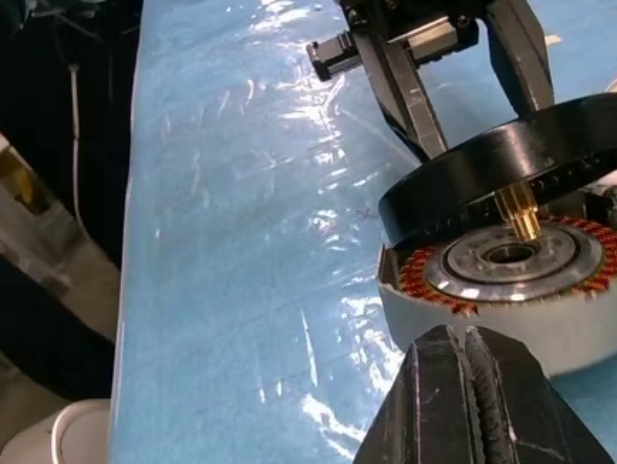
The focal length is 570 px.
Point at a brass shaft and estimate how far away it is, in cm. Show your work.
Location: (516, 202)
Endpoints: (506, 220), (537, 205)
Size in pixels = √((537 − 506)² + (220 − 205)²) = 34 px
Physical size ≈ 1.0 cm
Depth = focal length × physical size ÷ size in pixels = 570 × 1.0 ÷ 34 = 16.8 cm
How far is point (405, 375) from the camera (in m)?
0.084
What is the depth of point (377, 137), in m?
0.323
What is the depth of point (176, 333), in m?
0.248
